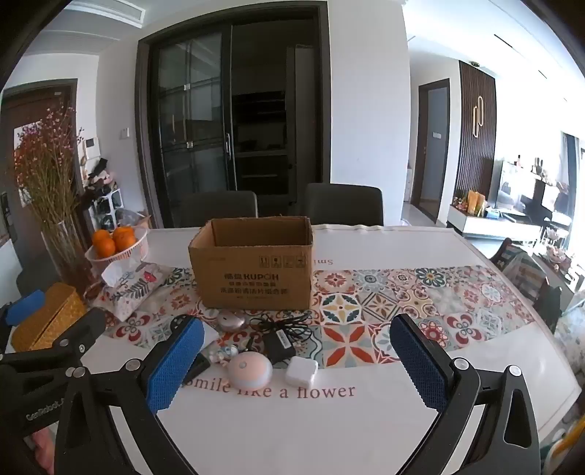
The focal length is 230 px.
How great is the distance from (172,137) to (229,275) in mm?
1723

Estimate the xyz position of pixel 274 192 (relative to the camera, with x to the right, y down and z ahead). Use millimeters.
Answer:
(-190, -522, 1946)

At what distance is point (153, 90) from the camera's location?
1.242m

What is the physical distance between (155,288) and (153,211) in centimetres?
157.6

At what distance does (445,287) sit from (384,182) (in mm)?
1258

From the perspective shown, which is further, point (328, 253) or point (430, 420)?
point (328, 253)

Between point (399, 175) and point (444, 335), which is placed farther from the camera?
point (399, 175)

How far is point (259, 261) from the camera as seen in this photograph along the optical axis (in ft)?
1.288

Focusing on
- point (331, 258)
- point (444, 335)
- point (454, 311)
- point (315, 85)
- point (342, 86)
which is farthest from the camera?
point (315, 85)

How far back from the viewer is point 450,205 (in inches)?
91.01

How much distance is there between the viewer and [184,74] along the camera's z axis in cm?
121.8

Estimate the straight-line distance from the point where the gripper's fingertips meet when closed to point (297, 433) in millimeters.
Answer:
243

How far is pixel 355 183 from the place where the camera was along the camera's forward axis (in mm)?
1576

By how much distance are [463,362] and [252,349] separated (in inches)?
14.19

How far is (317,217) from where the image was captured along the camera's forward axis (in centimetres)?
100.5

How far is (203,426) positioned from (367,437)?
237 millimetres

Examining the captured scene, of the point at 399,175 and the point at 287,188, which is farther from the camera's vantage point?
the point at 287,188

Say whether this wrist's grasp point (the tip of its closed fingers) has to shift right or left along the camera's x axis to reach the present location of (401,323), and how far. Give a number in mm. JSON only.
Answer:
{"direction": "right", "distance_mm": 49}

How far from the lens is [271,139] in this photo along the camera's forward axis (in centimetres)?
166.9

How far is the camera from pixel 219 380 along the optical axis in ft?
1.021

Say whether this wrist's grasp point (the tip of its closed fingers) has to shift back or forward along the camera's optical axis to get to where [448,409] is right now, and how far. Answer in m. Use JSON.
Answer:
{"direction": "back", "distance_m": 0.086}

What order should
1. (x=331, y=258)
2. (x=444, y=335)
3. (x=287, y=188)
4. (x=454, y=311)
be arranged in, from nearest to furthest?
1. (x=444, y=335)
2. (x=454, y=311)
3. (x=331, y=258)
4. (x=287, y=188)

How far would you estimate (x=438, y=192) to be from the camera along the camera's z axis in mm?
3019

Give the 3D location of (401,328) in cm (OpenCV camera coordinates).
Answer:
(5.0, 3.6, 9.4)

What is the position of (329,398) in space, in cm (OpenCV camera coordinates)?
(5.2, 22.3, 28.8)

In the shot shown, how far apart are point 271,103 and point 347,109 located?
613mm

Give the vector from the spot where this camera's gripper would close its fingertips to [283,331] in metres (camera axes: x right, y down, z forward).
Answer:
(-0.022, 0.102, 0.242)
